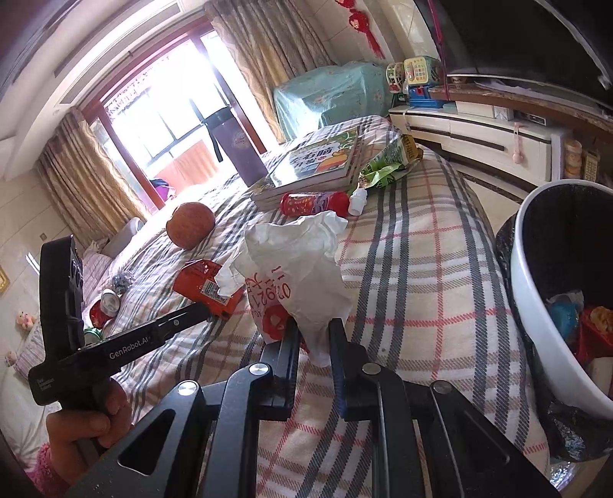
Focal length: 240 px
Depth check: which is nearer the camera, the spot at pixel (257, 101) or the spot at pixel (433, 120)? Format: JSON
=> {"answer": "spot at pixel (433, 120)"}
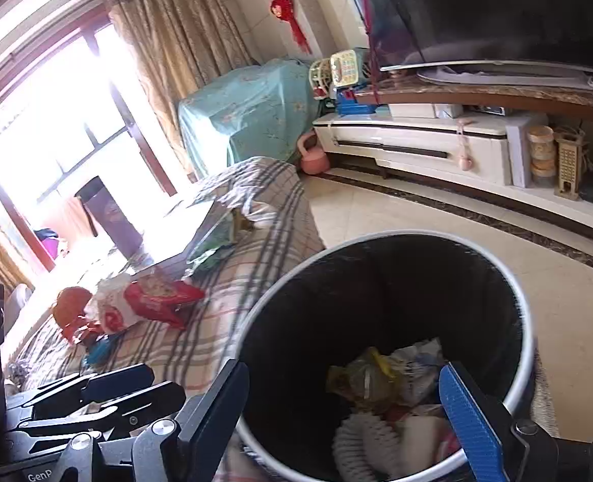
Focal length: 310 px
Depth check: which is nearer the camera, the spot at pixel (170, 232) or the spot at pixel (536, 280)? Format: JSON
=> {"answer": "spot at pixel (170, 232)"}
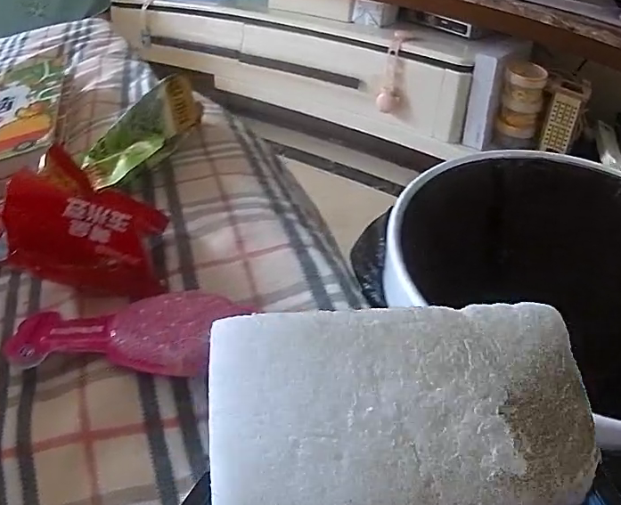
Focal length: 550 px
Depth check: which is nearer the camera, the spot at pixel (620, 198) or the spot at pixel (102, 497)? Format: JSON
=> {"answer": "spot at pixel (102, 497)"}
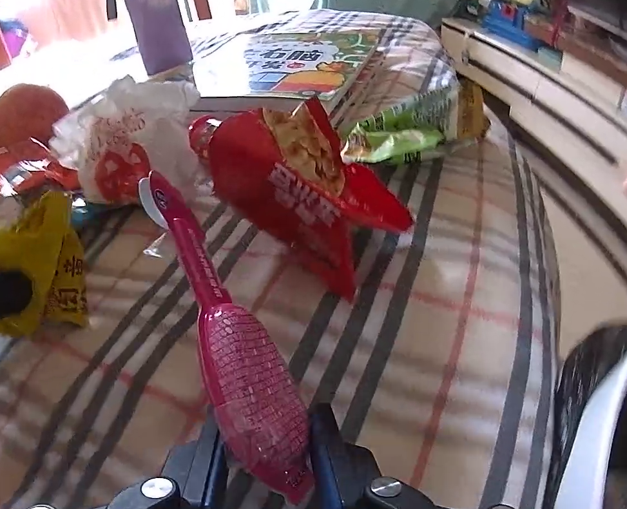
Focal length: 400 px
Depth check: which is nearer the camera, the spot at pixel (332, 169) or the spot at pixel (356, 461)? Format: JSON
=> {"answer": "spot at pixel (356, 461)"}
